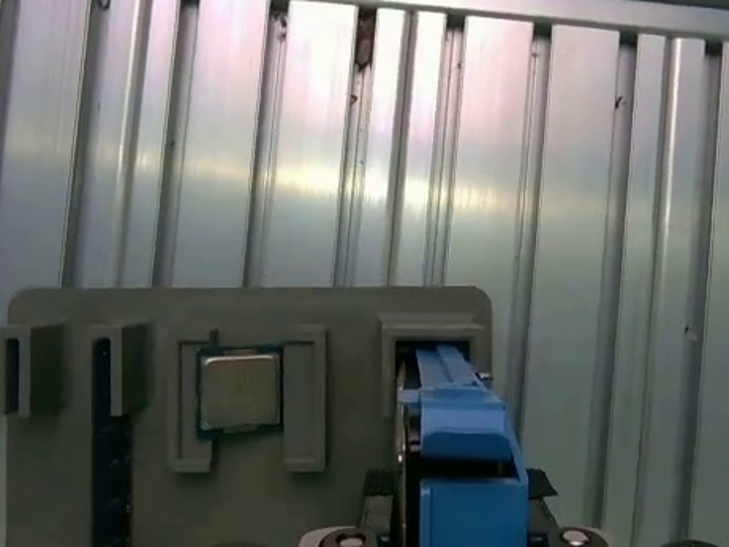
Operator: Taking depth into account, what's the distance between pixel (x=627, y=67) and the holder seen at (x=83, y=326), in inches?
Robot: 10.6
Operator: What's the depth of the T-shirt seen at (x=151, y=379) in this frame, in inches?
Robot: Not found
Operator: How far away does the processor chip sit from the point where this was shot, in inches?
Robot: 10.4
